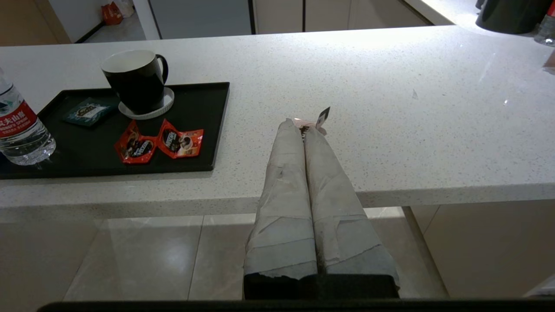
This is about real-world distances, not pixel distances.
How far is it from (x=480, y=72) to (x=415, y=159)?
34.1 cm

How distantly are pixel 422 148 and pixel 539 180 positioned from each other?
0.493ft

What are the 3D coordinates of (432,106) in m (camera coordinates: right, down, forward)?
(0.280, -0.093, 0.507)

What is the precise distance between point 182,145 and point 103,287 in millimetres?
1096

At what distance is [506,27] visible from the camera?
2.407ft

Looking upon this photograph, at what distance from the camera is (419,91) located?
545mm

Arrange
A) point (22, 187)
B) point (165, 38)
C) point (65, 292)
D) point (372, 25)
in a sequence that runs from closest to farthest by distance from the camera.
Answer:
1. point (22, 187)
2. point (65, 292)
3. point (372, 25)
4. point (165, 38)

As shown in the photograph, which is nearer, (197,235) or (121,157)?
(121,157)

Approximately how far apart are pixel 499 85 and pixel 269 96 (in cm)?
45.8

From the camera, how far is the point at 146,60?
0.473m

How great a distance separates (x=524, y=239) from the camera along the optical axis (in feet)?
2.287

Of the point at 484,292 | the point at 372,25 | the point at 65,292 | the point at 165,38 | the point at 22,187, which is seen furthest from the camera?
the point at 165,38

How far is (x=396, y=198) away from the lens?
38.8cm

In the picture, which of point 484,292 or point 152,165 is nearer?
point 152,165

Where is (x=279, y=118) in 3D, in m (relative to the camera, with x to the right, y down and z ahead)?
(0.002, -0.071, 0.501)

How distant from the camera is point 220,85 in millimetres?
577

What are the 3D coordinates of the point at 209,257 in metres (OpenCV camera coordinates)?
(-0.308, 0.445, 1.249)

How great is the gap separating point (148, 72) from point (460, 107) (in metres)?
0.553

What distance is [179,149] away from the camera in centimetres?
44.1

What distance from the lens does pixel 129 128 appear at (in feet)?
1.425

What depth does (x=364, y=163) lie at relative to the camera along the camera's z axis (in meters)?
0.411

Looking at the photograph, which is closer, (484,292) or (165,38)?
(484,292)

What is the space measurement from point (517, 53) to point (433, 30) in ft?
0.679
